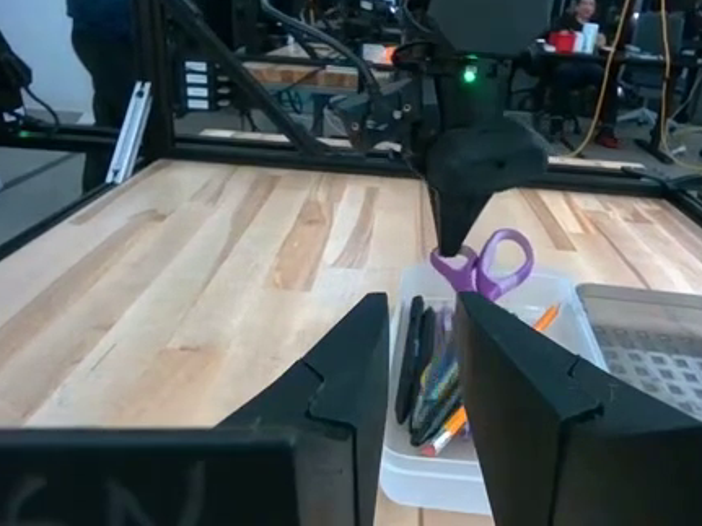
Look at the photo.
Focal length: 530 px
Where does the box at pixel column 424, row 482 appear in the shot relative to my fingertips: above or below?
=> below
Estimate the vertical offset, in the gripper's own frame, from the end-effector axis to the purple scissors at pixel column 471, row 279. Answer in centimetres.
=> down: 10.8 cm
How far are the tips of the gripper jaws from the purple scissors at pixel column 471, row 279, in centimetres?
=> 27.7 cm
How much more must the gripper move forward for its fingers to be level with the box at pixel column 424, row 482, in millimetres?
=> 98 mm
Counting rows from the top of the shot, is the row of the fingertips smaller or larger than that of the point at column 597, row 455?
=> smaller
